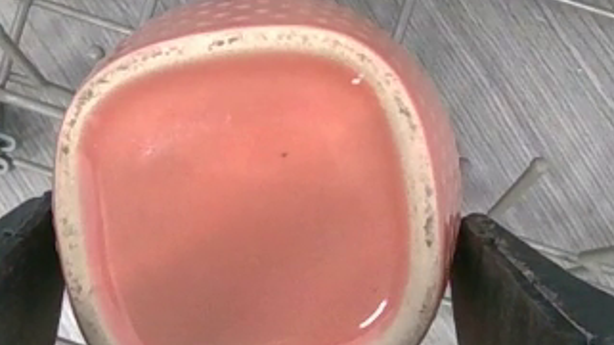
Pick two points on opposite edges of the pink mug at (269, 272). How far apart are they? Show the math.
Physical span: about 5.2 cm
Edge pixels: (56, 197), (428, 329)
Span in the image = sqrt((428 - 56)^2 + (329 - 197)^2) = 395 px
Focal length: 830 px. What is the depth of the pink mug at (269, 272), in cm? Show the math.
Distance = focal length * physical span / span in the image = 830 * 5.2 / 395 = 10.9 cm
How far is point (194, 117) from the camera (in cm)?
10.6
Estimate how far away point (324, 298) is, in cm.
10.7
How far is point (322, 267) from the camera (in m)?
0.106
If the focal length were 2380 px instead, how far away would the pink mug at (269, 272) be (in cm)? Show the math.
Distance = focal length * physical span / span in the image = 2380 * 5.2 / 395 = 31.3 cm
